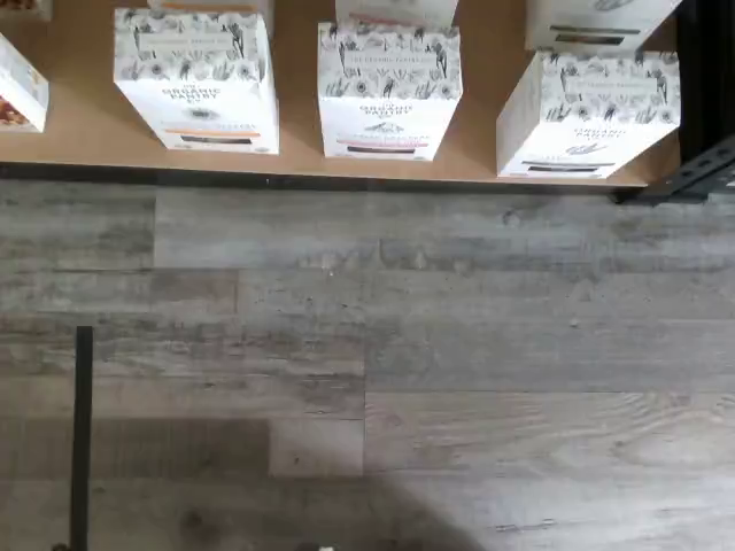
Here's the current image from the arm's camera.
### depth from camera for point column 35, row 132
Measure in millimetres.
about 738 mm

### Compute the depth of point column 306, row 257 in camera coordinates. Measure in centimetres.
about 81.5 cm

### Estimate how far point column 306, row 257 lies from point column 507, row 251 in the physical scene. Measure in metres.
about 0.240 m

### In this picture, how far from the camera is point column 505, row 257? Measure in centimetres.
about 82.7 cm

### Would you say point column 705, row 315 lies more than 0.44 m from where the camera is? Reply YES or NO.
YES

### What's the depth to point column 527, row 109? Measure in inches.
about 24.6 in

